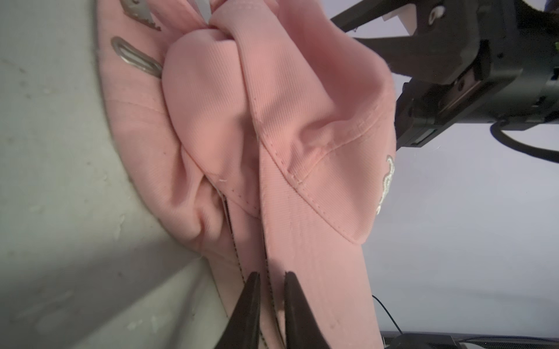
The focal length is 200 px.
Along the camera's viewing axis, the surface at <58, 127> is 6.4 cm out.
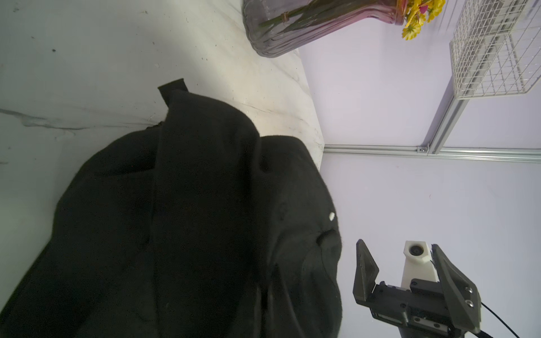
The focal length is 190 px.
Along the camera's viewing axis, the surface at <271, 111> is 40.5 cm out.
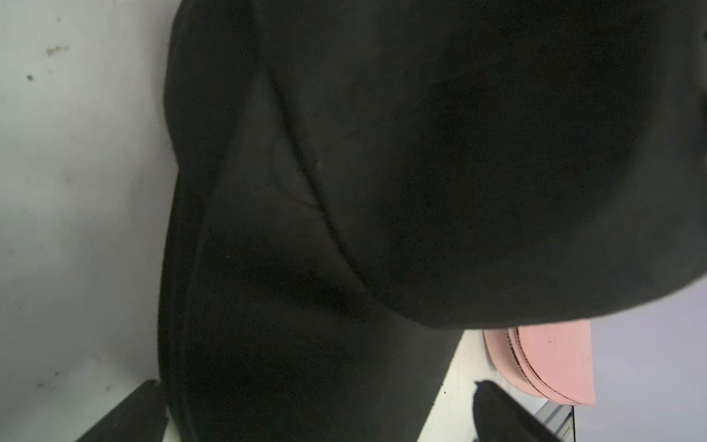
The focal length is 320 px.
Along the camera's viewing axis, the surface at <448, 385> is 29.3 cm out.
